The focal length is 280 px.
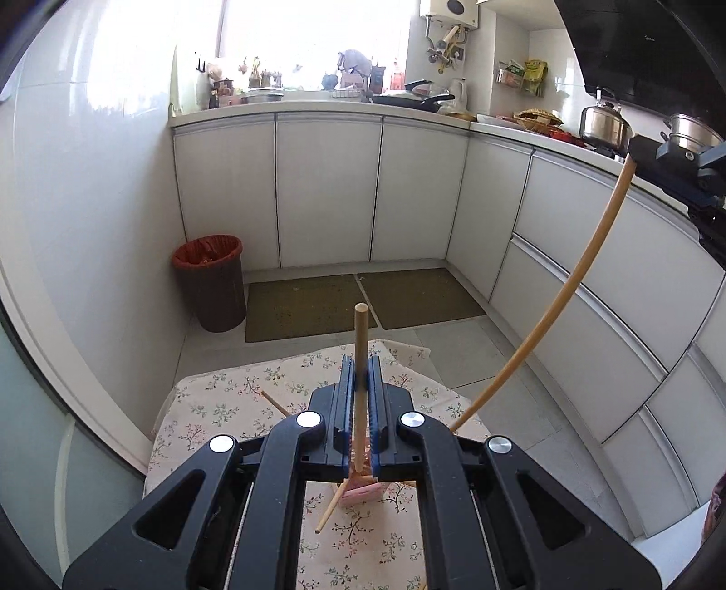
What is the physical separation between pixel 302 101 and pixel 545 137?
2.679 ft

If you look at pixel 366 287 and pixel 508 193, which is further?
pixel 366 287

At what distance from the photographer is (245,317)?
1.03 metres

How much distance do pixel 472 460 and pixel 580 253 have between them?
831 millimetres

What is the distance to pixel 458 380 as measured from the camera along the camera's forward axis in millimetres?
858

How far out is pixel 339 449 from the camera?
70 mm

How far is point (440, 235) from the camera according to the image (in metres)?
1.29

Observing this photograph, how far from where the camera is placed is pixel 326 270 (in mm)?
1279

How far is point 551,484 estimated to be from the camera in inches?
1.76

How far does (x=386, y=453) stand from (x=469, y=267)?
4.042ft

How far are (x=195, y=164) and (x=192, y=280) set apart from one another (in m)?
0.44

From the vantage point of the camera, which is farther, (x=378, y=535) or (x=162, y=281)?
(x=162, y=281)

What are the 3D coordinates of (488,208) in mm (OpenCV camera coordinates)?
(504, -351, 1005)

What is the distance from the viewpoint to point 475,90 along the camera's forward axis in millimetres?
1196

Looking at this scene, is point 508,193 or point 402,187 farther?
point 402,187

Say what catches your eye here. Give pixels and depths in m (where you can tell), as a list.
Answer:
- red liner (206, 250): 0.943 m
- small pink basket (363, 494): 0.295 m
- wooden chopstick (360, 336)
- floral cloth (218, 400): 0.445 m

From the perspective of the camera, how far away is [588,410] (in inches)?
23.15

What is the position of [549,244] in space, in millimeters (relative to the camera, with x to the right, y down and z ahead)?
(594, -166, 735)
